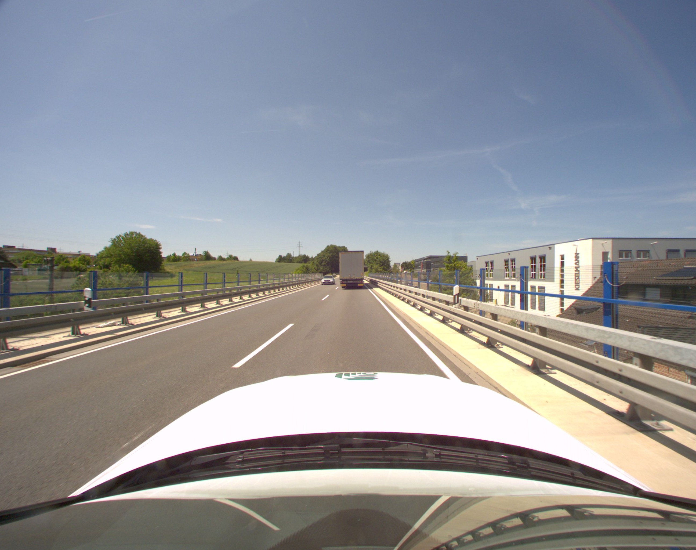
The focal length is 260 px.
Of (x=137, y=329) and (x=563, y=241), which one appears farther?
(x=563, y=241)

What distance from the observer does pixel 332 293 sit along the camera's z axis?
69.7 feet

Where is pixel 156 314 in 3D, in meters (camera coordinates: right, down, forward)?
(-6.91, 1.43, 9.17)

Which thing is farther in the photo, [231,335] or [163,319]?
[163,319]

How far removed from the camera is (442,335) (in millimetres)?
6168

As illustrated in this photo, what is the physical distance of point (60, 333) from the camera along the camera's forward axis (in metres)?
6.69

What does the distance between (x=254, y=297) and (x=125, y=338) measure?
10.7m

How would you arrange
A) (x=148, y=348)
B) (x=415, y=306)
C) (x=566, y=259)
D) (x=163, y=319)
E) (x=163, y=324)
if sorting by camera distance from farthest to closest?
1. (x=566, y=259)
2. (x=415, y=306)
3. (x=163, y=319)
4. (x=163, y=324)
5. (x=148, y=348)

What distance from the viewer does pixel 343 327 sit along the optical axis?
308 inches

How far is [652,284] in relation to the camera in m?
19.5

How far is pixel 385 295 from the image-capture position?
57.2 feet

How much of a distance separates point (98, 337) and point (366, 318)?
24.2ft

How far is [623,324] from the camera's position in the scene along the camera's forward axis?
18.9 m

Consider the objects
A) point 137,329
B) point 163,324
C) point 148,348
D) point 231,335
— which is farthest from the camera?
point 163,324

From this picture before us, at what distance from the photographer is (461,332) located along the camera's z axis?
641 cm

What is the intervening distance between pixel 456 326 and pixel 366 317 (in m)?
3.25

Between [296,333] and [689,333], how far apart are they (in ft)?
72.0

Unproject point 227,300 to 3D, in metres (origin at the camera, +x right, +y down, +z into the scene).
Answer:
(-7.35, 1.57, 15.30)

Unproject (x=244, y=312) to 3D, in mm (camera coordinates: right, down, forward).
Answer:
(-4704, 1667, 11299)

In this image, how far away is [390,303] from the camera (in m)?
13.9

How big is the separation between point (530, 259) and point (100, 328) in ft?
244

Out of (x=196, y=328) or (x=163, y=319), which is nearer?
(x=196, y=328)

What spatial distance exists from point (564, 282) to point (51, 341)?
223ft
